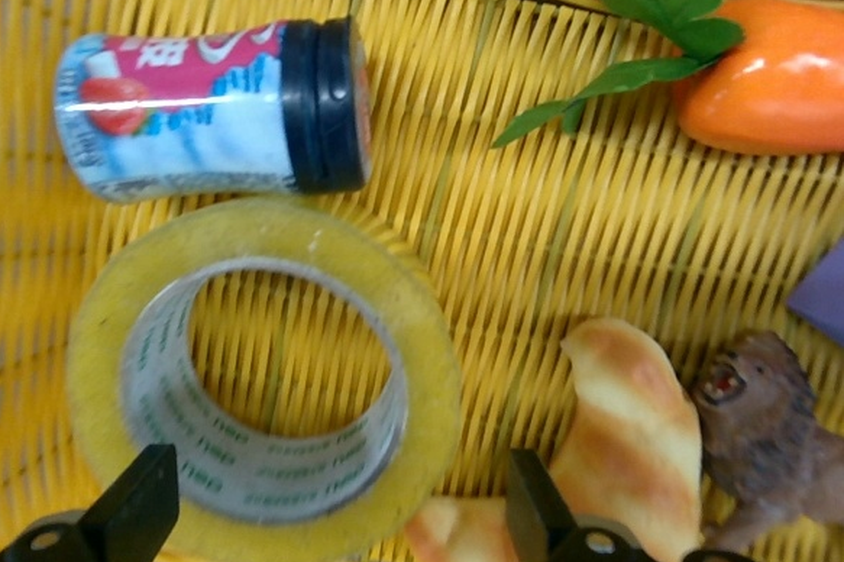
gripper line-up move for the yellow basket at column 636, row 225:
Right: 9.9 cm, then up: 6.7 cm.
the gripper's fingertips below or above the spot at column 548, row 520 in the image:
Above.
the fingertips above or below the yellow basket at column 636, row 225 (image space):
Below.
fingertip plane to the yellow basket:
3.8 cm.
